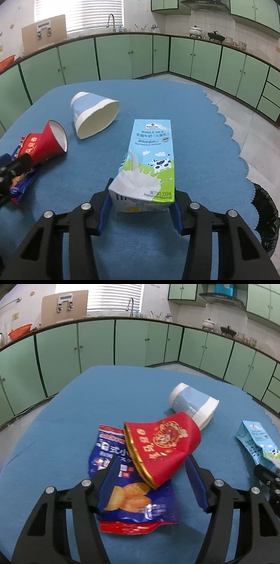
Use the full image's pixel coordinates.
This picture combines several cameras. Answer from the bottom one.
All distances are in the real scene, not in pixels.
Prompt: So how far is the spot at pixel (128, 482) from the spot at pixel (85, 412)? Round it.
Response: ~16 cm

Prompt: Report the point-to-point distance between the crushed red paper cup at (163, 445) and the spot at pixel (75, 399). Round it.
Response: ~22 cm

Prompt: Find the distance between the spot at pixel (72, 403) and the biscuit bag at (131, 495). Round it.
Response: ~22 cm

